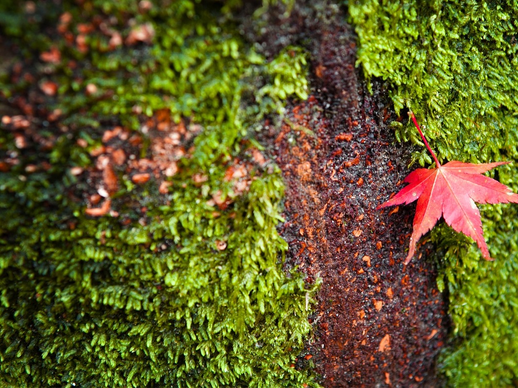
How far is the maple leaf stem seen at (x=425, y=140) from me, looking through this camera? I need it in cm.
14.9 cm, roughly.

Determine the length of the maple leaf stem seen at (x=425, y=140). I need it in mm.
22 mm end to end.

